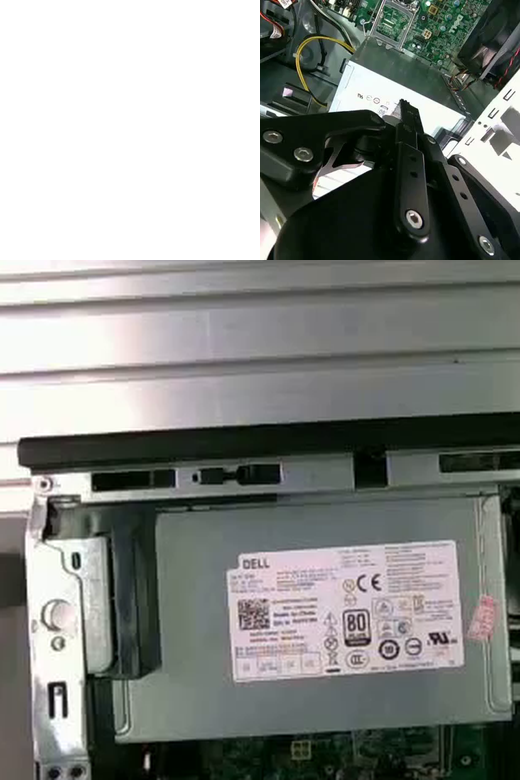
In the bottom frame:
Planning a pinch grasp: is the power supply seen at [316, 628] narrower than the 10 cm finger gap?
yes
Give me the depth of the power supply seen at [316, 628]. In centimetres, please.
I'd estimate 22.3 cm.
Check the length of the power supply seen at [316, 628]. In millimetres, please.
Probably 114 mm.
